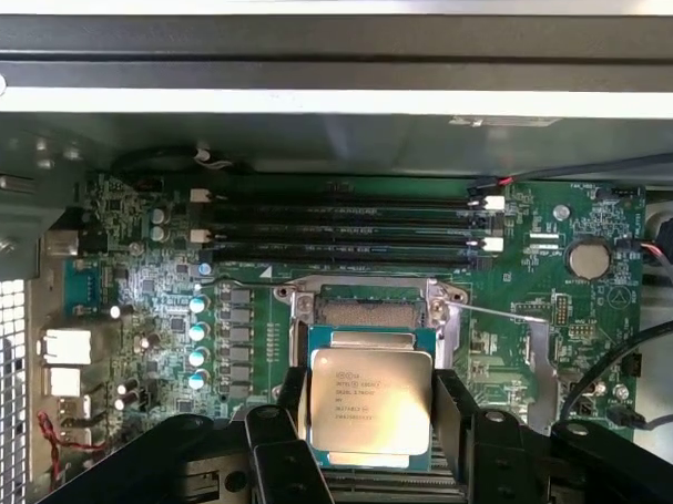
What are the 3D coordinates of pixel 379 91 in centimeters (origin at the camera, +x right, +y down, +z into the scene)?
(0.8, -3.1, 8.4)

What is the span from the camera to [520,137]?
149 mm

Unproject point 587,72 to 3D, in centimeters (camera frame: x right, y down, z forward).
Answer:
(4.8, -3.4, 8.2)

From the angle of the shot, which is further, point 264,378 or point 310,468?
point 264,378

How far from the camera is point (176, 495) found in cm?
9.0

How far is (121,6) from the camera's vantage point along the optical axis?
0.08 meters

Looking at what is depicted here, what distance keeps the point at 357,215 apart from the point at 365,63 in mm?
153

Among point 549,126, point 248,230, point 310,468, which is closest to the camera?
point 310,468

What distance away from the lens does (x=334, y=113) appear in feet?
0.28

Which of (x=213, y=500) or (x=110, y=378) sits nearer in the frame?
(x=213, y=500)

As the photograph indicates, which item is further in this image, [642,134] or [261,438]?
[642,134]

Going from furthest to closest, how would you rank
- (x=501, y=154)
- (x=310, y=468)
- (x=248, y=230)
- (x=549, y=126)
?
(x=248, y=230) → (x=501, y=154) → (x=549, y=126) → (x=310, y=468)

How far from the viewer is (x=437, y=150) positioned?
0.578 ft

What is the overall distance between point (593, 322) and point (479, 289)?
2.52 inches

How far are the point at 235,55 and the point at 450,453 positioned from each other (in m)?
0.11

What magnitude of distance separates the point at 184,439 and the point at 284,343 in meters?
0.15

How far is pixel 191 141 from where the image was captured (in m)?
0.18

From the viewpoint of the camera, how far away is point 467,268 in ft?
0.76

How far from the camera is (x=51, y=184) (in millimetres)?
183

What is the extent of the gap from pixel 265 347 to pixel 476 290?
0.12m

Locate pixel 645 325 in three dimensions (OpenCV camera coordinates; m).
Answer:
(0.176, 0.041, 0.244)

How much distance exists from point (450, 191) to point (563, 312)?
0.294ft

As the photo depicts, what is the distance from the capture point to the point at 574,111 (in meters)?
0.08
